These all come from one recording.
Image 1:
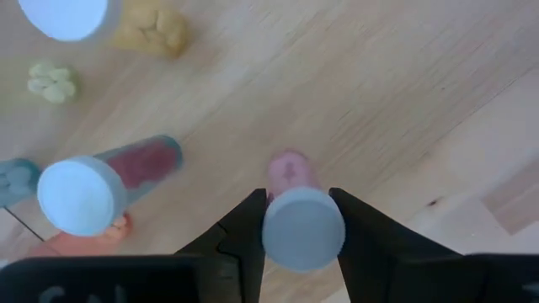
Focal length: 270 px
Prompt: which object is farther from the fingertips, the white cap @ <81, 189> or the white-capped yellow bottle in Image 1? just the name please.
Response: The white-capped yellow bottle

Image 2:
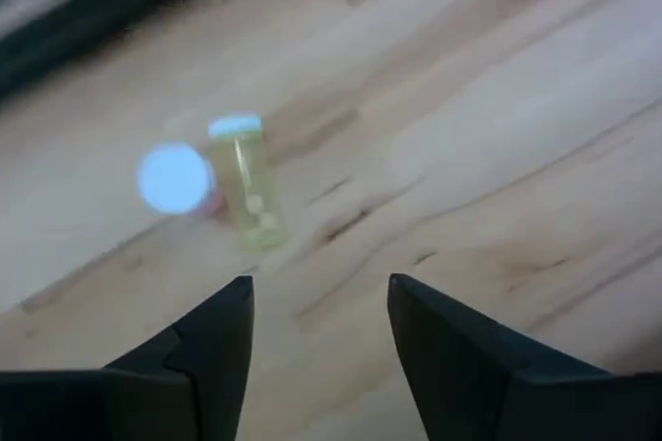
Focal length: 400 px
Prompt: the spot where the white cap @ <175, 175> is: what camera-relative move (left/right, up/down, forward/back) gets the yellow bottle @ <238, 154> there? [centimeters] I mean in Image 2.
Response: Left 1.6 cm, down 1.9 cm, back 6.3 cm

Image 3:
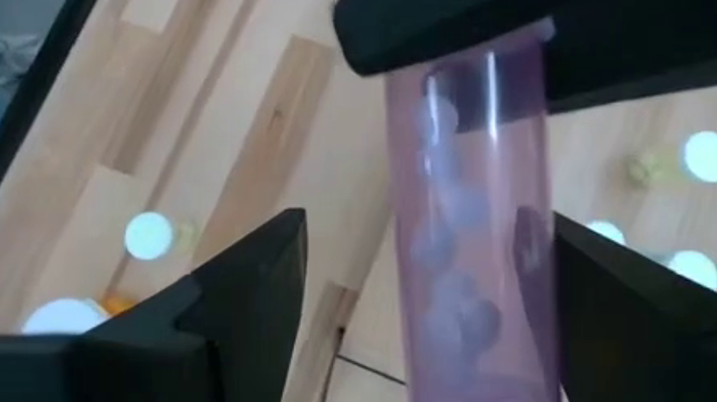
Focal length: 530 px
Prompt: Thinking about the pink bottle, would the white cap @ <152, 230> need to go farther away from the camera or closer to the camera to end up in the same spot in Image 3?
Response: Closer

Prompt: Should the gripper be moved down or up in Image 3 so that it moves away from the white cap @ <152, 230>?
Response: Up

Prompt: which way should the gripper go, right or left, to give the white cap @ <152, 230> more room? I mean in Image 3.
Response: Right

